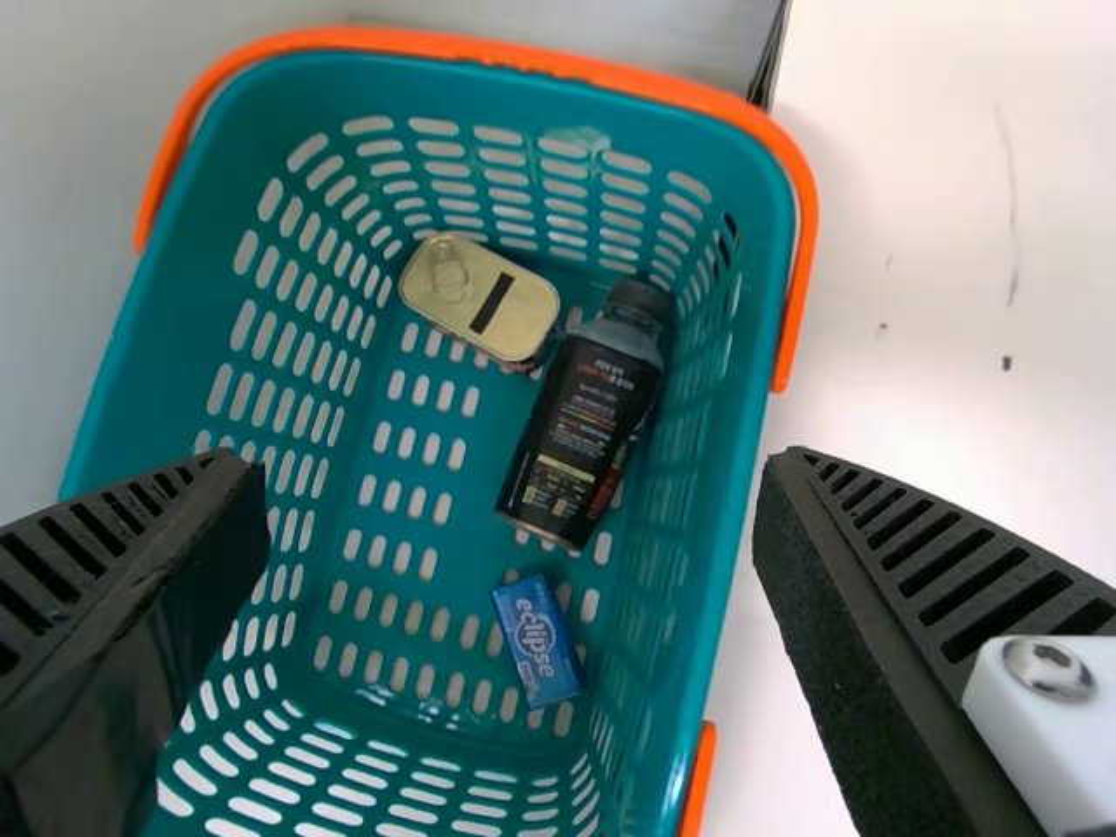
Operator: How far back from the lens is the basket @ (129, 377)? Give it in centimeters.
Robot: Approximately 27 cm.
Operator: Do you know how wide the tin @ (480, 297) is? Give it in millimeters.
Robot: I'd put it at 58 mm.
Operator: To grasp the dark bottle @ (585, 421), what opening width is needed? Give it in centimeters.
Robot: My estimate is 6 cm.
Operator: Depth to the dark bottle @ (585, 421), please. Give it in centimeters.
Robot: Somewhere near 39 cm.
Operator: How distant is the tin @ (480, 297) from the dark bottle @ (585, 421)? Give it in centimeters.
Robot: roughly 11 cm
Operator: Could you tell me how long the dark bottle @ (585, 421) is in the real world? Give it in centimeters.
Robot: Best guess, 17 cm.
